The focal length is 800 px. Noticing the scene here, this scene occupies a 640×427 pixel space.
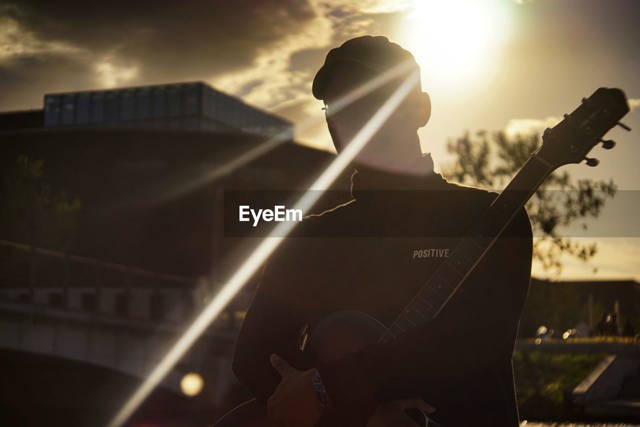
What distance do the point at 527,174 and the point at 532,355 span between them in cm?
2613

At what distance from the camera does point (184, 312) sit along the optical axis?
111ft

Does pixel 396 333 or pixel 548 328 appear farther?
pixel 548 328

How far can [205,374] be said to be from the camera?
34625 millimetres

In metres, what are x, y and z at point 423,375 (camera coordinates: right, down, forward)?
(0.31, 0.48, 2.37)

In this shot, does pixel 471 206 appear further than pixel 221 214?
No

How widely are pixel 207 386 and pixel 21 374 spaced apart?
12.1 metres

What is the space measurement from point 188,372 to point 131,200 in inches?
792

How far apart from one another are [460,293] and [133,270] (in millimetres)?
29709

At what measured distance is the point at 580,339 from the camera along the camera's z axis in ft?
106

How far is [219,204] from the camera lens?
50.3 metres

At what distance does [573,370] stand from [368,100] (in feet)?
82.3

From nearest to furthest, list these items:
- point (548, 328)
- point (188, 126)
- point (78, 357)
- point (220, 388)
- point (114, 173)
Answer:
point (78, 357), point (220, 388), point (548, 328), point (114, 173), point (188, 126)

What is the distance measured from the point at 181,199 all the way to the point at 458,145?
2492 cm

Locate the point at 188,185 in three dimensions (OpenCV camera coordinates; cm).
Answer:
(-882, -188, 5347)

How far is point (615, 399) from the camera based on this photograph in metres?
23.9

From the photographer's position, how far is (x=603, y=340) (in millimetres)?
29172

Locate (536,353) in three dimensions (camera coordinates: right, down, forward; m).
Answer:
(7.50, 4.86, 27.61)

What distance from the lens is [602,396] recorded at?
2345cm

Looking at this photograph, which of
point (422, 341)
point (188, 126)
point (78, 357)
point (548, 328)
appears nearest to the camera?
point (422, 341)

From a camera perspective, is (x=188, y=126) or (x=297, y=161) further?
(x=188, y=126)

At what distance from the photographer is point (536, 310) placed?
39.3m

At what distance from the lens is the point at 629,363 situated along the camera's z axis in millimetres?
25484
